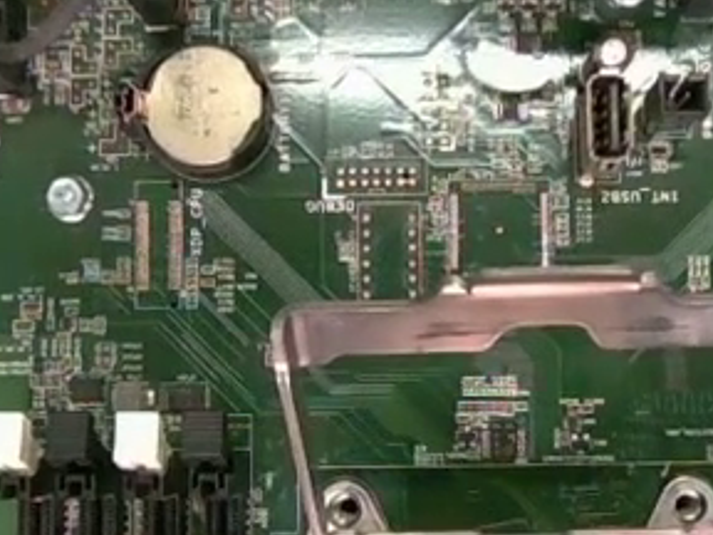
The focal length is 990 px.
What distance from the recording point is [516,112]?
0.166 metres

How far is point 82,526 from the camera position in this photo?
0.158 m

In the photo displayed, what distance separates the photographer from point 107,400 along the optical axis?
16.5cm

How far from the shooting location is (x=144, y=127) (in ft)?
0.545

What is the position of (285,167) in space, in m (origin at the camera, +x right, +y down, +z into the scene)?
(-0.012, -0.017, 0.168)

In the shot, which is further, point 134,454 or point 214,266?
point 214,266

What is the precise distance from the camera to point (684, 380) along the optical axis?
0.157 metres

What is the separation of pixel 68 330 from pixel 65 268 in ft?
0.034

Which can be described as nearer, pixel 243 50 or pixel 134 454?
pixel 134 454

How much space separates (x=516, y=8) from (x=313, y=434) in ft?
0.260

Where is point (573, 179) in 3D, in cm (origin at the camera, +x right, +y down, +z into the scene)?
(3.6, -1.5, 16.4)

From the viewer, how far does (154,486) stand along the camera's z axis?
153 mm

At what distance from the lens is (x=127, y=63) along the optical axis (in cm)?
17.3

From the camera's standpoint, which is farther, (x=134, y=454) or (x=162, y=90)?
(x=162, y=90)

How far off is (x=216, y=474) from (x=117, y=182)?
5.4 cm

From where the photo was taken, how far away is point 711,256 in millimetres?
160

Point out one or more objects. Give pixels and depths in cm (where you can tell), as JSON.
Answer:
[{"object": "coin battery", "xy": [201, 112], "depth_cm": 16.4}, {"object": "cpu cover", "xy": [540, 310]}]

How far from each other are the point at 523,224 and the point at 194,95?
0.190 ft
